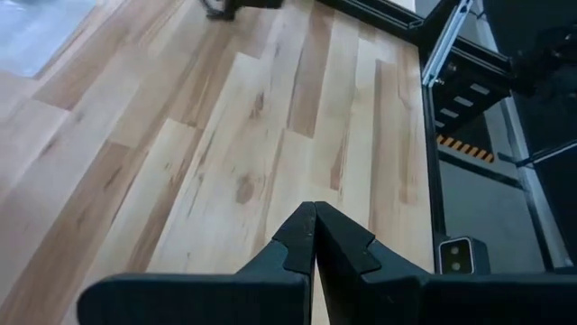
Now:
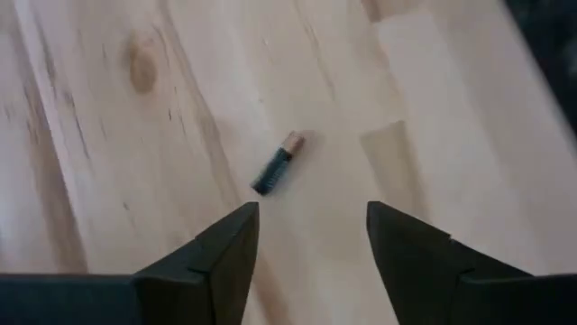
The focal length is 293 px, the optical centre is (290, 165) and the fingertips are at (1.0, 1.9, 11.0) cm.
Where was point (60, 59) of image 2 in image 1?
[210, 159]
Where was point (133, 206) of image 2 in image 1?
[193, 256]
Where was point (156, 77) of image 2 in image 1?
[250, 198]
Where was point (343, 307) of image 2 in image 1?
out of view
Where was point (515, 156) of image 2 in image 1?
out of view
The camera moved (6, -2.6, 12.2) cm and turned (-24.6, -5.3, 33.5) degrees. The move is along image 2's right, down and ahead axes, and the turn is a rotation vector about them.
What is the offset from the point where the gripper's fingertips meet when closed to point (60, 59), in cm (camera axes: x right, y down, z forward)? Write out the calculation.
Same point in image 1: (210, 159)
Lens distortion: small
Without the rotation = (210, 159) rotated by (24.6, 5.3, -33.5) degrees = (206, 75)
Disparity in x = 206 − 60 = 146 px
Pixels from centre = 206 − 290 = -84 px
Depth = (focal length × move right − pixels from centre × move ahead) ÷ disparity = (293 × 6 − (-84) × 12.2) ÷ 146 = (1758 − (-1024.8)) ÷ 146 = 2782.8 ÷ 146 = 19.1 cm
Right of the camera ≈ -15.2 cm
Down from the camera ≈ -7.0 cm
From the fingertips = (right, down, depth) − fingertips = (-15.2, -7.0, 19.1) − (1.0, 1.9, 11.0) = (-16.2, -8.9, 8.1) cm
Between the fingers? no
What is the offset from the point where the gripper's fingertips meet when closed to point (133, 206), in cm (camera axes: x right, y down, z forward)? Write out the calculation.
Same point in image 1: (193, 256)
Lens distortion: small
Without the rotation = (193, 256) rotated by (24.6, 5.3, -33.5) degrees = (252, 161)
Disparity in x = 252 − 133 = 119 px
Pixels from centre = 252 − 290 = -38 px
Depth = (focal length × move right − pixels from centre × move ahead) ÷ disparity = (293 × 6 − (-38) × 12.2) ÷ 119 = (1758 − (-463.6)) ÷ 119 = 2221.6 ÷ 119 = 18.7 cm
Right of the camera = (x − centre x) × depth ÷ focal length = (133 − 290) × 18.7 ÷ 293 = -10.0 cm
Down from the camera = (y − centre y) × depth ÷ focal length = (206 − 165) × 18.7 ÷ 293 = 2.6 cm
From the fingertips = (right, down, depth) − fingertips = (-10.0, 2.6, 18.7) − (1.0, 1.9, 11.0) = (-11.0, 0.7, 7.7) cm
Between the fingers? no
